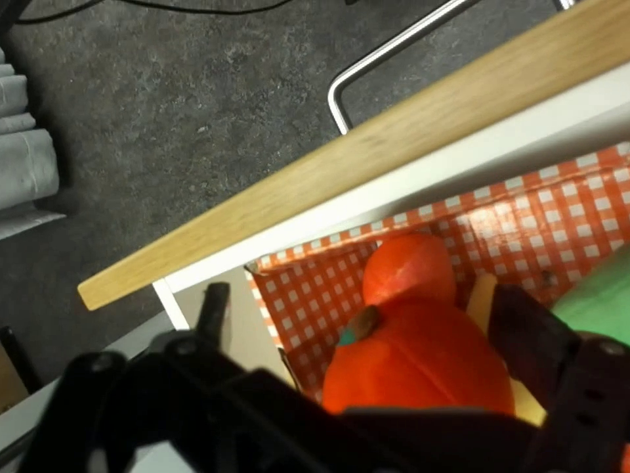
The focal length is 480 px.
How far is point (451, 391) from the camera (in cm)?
17.7
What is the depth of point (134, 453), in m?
0.113
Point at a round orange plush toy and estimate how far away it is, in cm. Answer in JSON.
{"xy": [416, 359], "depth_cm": 18.4}
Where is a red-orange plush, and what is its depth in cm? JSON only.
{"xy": [407, 267], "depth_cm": 23.8}
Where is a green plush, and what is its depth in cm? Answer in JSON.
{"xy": [623, 304], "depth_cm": 17.0}
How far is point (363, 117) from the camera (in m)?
1.042
